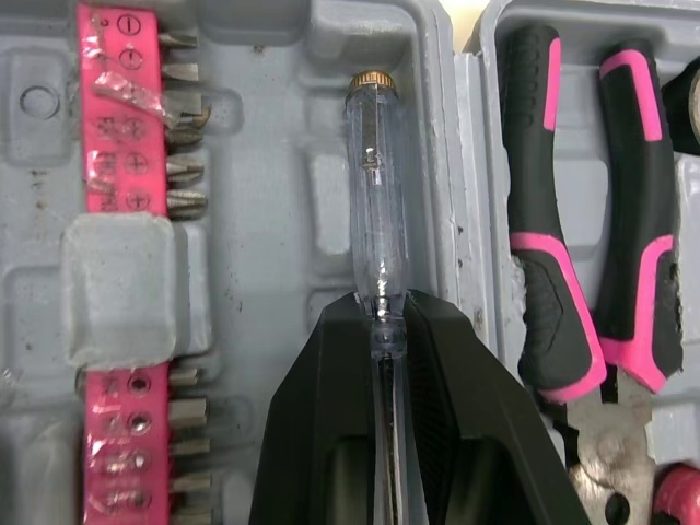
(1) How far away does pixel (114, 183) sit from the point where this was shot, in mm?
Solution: 88 mm
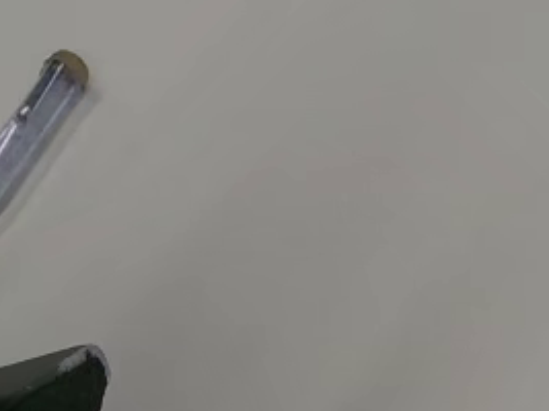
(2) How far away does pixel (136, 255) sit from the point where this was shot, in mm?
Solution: 235 mm
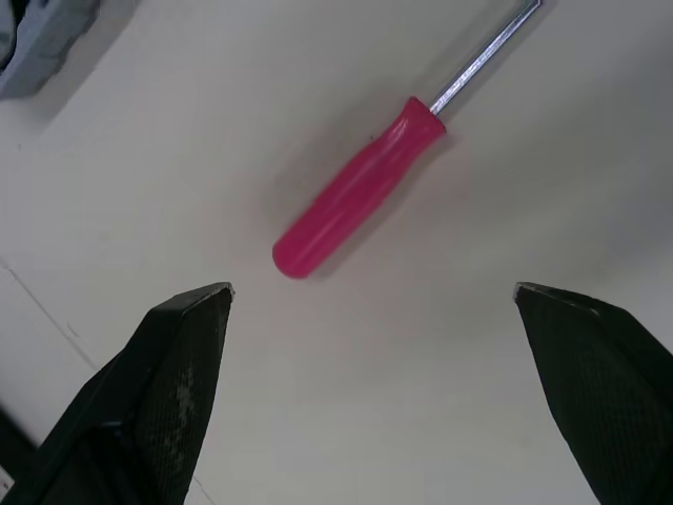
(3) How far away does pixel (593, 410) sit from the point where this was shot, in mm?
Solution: 72 mm
